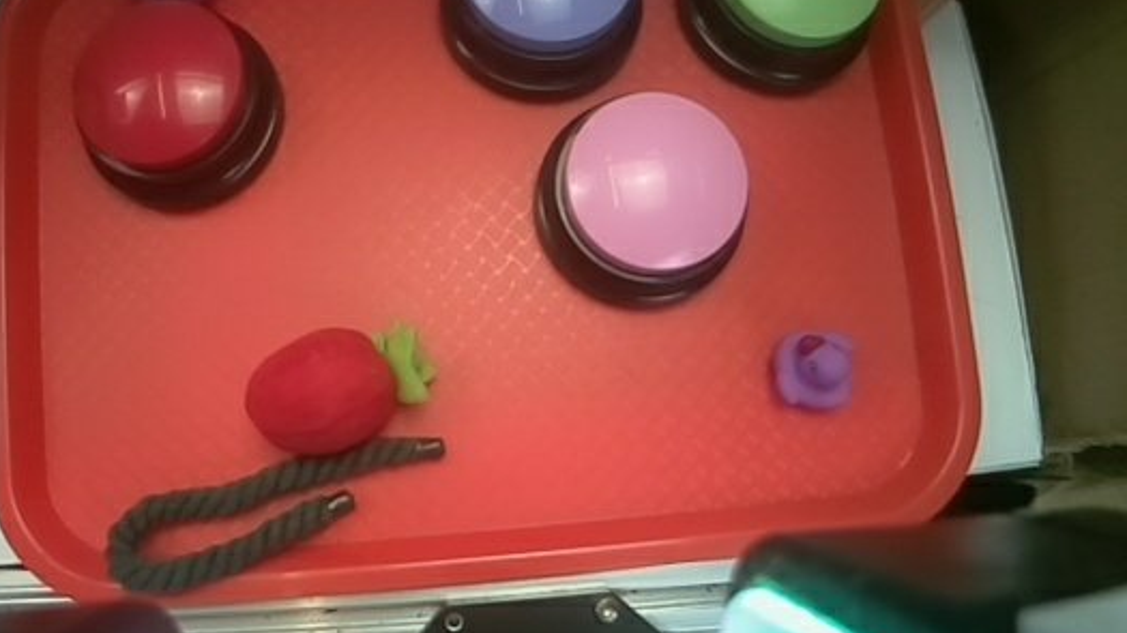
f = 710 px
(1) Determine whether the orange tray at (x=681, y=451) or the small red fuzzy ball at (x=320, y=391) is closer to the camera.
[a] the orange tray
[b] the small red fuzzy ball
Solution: [b]
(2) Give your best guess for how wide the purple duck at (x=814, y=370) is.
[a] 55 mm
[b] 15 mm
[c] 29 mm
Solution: [c]
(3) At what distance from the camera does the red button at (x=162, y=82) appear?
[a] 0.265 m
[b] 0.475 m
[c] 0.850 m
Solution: [a]
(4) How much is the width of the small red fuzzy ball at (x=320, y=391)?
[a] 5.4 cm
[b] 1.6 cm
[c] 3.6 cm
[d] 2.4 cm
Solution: [a]
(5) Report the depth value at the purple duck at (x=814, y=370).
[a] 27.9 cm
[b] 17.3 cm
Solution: [a]
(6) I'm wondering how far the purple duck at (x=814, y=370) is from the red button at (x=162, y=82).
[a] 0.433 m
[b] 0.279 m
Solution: [b]
